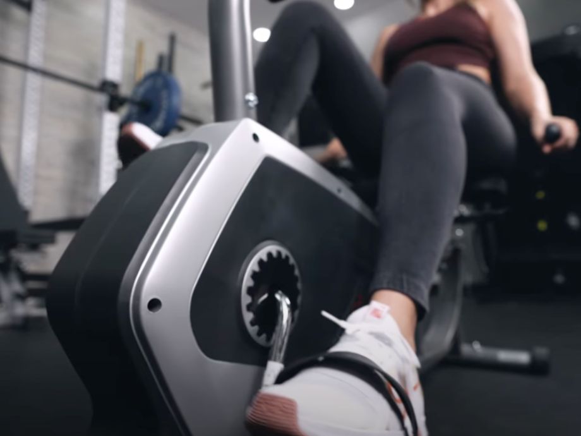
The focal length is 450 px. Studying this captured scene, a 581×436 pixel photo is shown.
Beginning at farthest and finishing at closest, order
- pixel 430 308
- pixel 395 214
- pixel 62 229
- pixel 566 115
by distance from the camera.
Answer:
1. pixel 566 115
2. pixel 62 229
3. pixel 430 308
4. pixel 395 214

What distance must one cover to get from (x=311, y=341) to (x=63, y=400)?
0.46m

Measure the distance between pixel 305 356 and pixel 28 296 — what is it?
6.25 feet

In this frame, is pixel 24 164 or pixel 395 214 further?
pixel 24 164

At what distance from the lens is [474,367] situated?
41.8 inches

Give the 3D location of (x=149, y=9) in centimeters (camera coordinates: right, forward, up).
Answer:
(-115, 364, 170)

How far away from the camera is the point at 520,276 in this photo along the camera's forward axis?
9.32 ft

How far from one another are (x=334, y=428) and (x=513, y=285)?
288 centimetres

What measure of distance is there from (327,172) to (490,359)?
27.6 inches

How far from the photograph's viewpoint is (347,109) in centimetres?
85

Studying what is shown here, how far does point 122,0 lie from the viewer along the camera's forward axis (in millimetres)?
2645

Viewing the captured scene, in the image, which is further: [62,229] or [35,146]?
[35,146]

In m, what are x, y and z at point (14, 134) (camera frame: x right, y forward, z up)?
(-1.71, 2.77, 0.52)

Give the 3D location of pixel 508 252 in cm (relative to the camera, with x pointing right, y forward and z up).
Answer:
(137, 281, -22)

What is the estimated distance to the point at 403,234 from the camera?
1.90 feet

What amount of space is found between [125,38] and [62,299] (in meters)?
3.49

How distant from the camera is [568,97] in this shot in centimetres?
253

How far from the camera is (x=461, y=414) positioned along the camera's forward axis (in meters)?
0.70

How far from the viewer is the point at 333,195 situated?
625 millimetres

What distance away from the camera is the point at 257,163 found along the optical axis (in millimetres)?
510

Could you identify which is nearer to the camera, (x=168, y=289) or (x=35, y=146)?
(x=168, y=289)

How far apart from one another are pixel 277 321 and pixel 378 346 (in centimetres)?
11

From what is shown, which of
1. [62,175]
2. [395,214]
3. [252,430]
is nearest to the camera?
[252,430]
